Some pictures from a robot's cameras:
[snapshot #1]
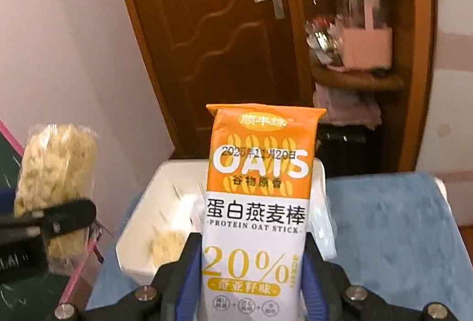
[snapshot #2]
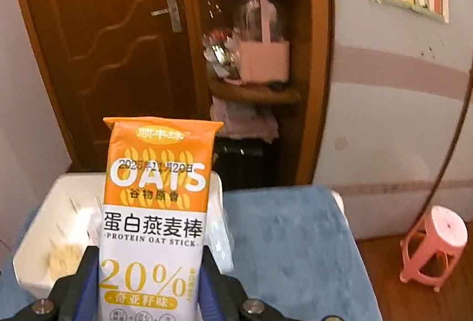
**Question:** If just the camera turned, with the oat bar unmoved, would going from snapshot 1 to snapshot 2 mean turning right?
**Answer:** yes

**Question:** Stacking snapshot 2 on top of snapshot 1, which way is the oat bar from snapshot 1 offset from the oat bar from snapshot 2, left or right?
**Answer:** right

